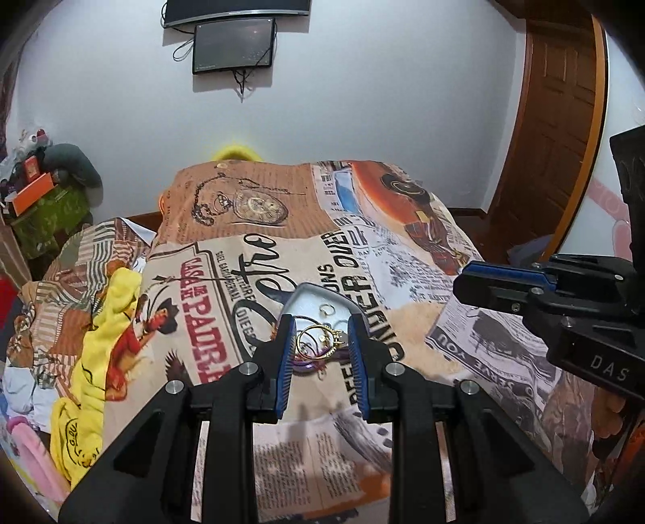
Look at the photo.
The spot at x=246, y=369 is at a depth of 7.8 cm.
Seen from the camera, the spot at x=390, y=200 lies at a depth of 66.5 cm.
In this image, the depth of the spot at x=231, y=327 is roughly 27.4 cm.
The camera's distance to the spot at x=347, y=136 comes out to 132.3 cm.
